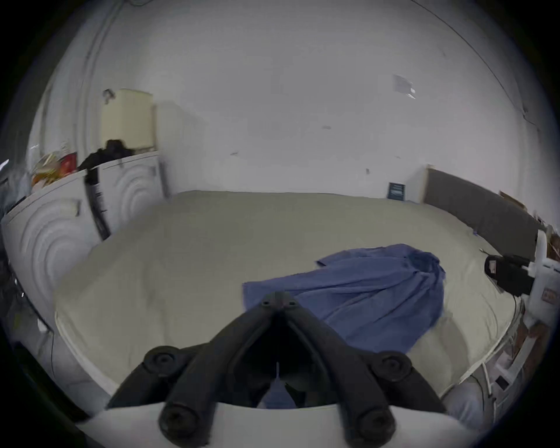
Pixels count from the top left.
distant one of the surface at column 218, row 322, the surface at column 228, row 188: the surface at column 228, row 188
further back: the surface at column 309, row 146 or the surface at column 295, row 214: the surface at column 309, row 146
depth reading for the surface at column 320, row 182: 114.0 centimetres
